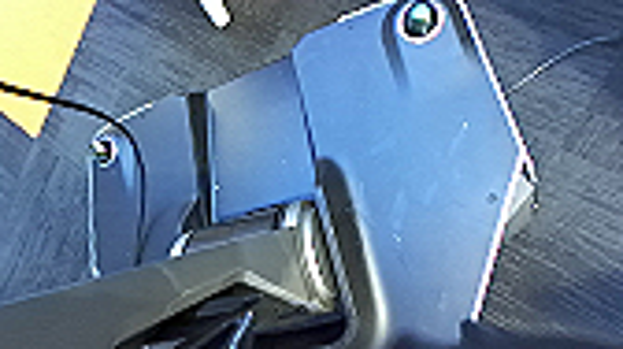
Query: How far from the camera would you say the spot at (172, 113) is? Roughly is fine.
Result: 54 cm
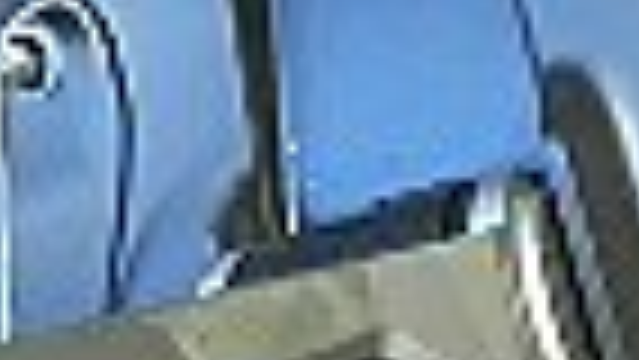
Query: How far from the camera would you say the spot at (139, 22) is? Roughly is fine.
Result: 58 cm
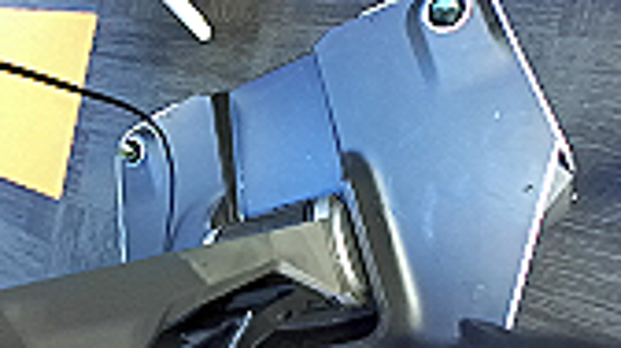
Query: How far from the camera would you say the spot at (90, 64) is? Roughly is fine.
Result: 104 cm
